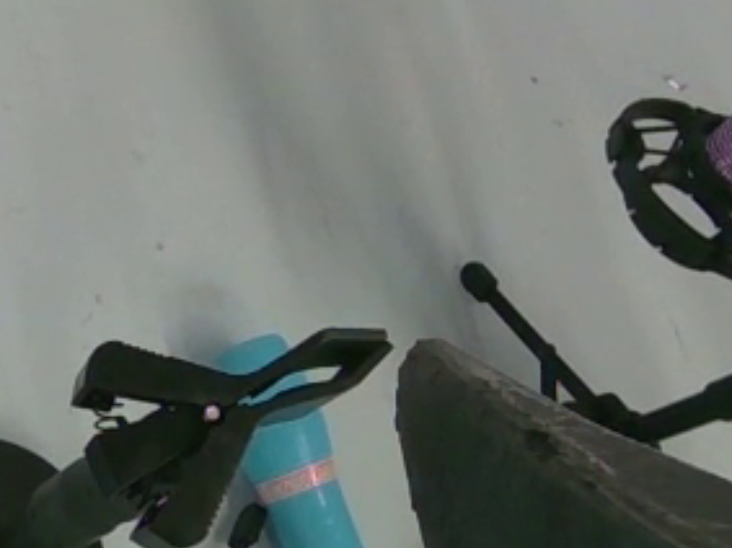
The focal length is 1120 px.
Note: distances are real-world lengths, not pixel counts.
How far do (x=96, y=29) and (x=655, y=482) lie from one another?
53.2cm

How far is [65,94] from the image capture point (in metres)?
0.557

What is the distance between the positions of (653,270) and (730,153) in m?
0.268

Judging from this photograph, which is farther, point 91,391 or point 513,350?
point 513,350

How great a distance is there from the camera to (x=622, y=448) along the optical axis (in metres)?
0.114

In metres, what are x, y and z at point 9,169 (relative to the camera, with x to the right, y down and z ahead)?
(-0.173, -0.051, 0.520)

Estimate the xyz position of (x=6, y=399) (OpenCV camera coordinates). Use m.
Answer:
(-0.157, 0.056, 0.472)

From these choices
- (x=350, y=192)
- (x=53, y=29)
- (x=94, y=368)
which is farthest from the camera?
(x=350, y=192)

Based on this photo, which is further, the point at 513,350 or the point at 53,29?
the point at 513,350

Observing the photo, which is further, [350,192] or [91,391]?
[350,192]

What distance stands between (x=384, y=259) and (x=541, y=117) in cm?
18.4

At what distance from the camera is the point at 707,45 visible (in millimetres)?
892

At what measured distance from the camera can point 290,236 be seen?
0.601m

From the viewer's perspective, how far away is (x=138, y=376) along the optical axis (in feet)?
0.866

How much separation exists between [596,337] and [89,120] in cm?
32.1

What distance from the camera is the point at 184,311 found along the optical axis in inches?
21.41

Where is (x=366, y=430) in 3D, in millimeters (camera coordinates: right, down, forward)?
(-3, 78, 576)

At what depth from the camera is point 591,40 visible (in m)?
0.819

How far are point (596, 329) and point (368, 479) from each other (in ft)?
0.646

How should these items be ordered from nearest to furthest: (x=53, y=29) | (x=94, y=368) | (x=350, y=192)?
(x=94, y=368)
(x=53, y=29)
(x=350, y=192)

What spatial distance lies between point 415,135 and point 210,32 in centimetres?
13.8

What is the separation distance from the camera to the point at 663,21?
87.5 cm

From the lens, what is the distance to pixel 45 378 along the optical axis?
48.8cm
